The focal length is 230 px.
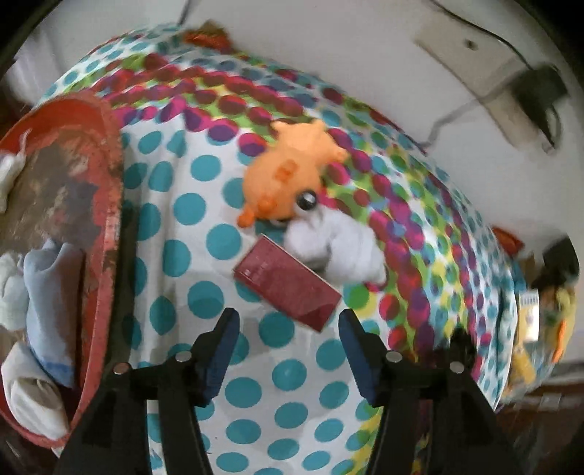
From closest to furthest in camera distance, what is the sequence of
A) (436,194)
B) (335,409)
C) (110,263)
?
(110,263), (335,409), (436,194)

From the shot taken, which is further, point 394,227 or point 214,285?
point 394,227

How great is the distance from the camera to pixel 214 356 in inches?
3.00

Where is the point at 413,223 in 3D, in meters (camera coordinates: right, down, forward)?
(0.127, -0.030, 0.201)

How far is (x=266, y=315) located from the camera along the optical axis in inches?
5.73

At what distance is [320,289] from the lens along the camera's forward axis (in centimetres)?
12.8

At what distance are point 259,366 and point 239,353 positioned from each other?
1.6cm

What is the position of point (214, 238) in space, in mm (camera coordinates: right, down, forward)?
(-50, -10, 147)

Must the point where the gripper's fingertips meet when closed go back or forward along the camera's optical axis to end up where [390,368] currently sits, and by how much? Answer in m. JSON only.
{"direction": "back", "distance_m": 0.063}

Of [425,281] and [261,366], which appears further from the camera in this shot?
[425,281]

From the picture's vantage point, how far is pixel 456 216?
0.758 ft

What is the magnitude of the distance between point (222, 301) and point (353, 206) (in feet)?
0.42

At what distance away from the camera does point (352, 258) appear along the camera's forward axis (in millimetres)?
123

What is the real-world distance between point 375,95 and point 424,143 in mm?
90

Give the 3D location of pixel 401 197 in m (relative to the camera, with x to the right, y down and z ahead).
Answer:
(0.116, -0.056, 0.204)

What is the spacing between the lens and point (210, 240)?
146mm

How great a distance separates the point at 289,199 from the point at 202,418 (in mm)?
156

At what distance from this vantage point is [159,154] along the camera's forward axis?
0.449 ft

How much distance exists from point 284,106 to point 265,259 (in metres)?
0.16

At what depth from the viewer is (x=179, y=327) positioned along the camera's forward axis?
0.13m

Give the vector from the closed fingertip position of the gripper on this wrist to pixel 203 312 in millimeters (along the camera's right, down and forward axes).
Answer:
(-55, 4, 4)

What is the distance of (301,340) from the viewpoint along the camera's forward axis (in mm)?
148

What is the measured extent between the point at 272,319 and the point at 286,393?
5.6cm

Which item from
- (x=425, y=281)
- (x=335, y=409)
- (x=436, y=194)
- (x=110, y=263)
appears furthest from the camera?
(x=436, y=194)

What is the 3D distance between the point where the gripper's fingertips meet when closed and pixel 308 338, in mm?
36

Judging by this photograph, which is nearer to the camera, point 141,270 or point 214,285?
point 141,270

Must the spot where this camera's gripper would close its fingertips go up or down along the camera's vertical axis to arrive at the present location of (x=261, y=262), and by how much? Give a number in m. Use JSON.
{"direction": "up", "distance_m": 0.029}
